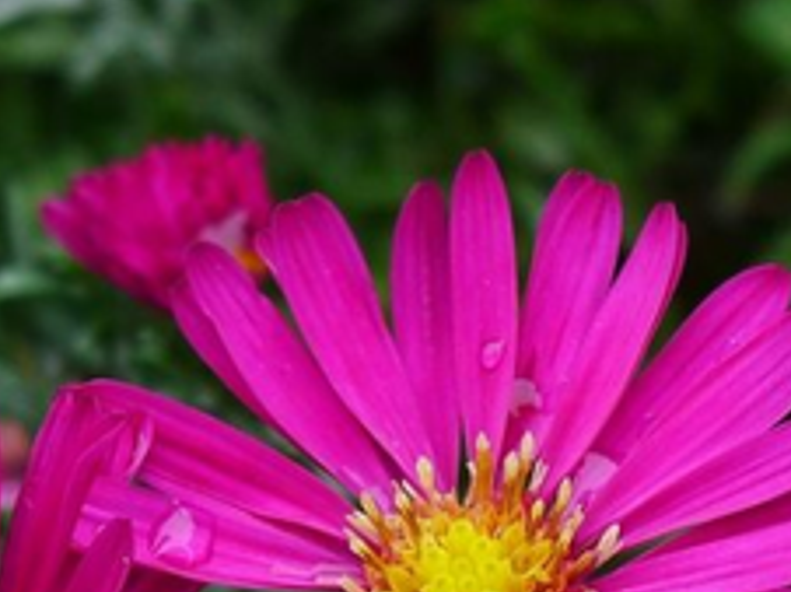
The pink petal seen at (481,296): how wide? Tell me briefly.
Close to 0.3cm.

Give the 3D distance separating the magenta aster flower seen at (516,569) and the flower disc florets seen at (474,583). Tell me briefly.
They're about 0.2cm apart.

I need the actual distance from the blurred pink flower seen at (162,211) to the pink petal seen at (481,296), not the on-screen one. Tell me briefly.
Just about 1.6cm.

